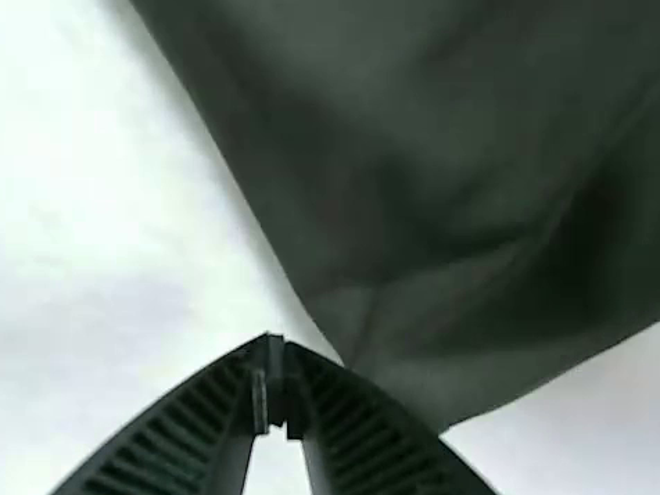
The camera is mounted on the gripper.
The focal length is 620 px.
Is the spot at pixel (x=497, y=96) less than 10 centimetres from the camera?
=> Nope
What's the distance from my viewpoint to the spot at pixel (x=519, y=94)? Roughly is fine.
=> 15 centimetres
quick q: the spot at pixel (x=476, y=447) farther from cam than the spot at pixel (x=595, y=108)?
=> Yep
From the camera, how far is the spot at pixel (x=111, y=280)? Roughly is fine.
=> 17 centimetres
